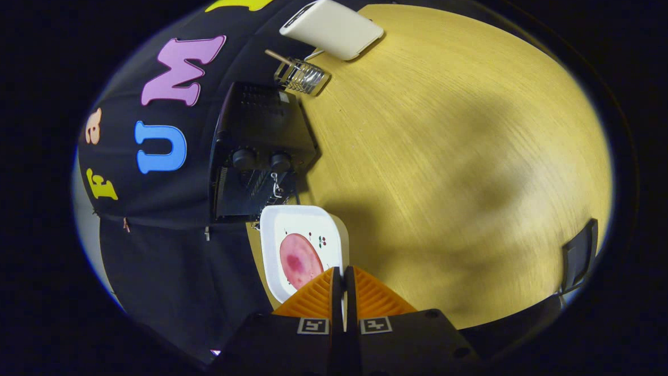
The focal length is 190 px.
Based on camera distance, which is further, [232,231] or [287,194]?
[232,231]

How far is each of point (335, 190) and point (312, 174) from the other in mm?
76

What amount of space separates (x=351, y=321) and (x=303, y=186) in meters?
0.338

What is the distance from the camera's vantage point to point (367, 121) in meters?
0.253

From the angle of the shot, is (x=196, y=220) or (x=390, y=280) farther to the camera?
(x=196, y=220)

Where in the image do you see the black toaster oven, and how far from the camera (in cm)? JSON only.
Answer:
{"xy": [256, 118], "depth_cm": 27.8}

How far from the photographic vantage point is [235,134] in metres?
0.236

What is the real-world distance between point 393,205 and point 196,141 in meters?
0.876

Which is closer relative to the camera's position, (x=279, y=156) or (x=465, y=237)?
(x=465, y=237)

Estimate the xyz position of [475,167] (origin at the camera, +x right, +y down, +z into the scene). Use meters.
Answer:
(0.141, -0.025, 0.146)

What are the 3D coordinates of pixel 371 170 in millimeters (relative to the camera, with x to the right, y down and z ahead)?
(51, -29, 254)

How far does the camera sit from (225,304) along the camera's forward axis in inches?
27.11

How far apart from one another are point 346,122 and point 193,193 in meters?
1.013

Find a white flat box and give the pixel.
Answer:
(332, 28)

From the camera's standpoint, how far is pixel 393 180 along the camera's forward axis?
0.225 meters

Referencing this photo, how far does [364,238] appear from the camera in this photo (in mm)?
267

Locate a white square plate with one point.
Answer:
[306, 223]

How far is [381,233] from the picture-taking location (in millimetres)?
243

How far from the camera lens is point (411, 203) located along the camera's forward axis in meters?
0.208

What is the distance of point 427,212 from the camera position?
191mm

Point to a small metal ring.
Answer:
(274, 181)

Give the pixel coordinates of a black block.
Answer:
(579, 255)

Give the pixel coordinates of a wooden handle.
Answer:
(278, 57)
